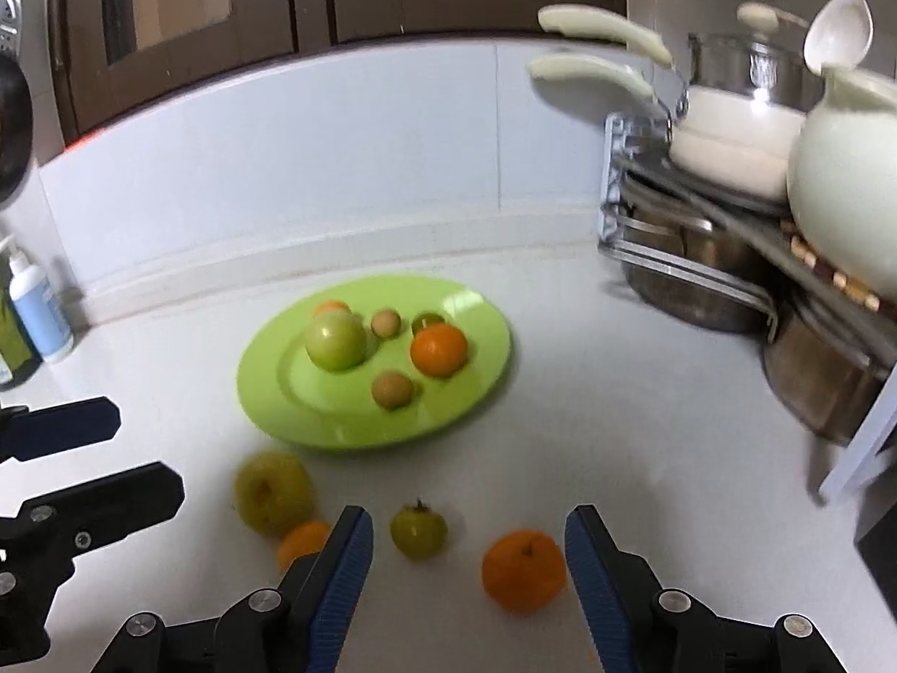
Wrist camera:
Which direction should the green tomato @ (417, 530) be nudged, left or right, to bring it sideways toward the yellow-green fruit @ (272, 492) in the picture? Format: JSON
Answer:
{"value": "left"}
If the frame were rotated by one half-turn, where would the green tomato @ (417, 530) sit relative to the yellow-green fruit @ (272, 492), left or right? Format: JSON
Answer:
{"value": "left"}
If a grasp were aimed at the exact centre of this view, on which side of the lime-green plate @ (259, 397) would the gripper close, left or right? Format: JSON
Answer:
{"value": "right"}
